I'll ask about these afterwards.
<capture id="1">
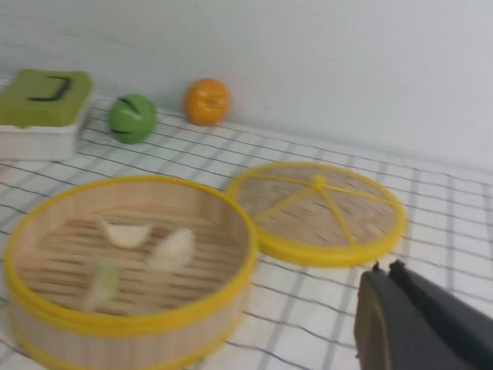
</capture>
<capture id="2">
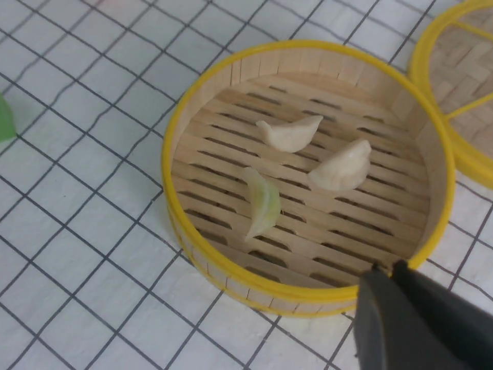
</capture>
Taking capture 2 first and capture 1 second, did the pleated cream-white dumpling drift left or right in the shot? Left.
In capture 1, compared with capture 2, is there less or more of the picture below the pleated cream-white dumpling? Less.
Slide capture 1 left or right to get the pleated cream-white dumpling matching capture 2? Right.
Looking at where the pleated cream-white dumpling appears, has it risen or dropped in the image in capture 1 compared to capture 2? Dropped.
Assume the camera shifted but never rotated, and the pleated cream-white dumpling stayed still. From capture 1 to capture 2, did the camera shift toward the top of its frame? No.
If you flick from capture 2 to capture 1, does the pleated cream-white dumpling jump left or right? Left.
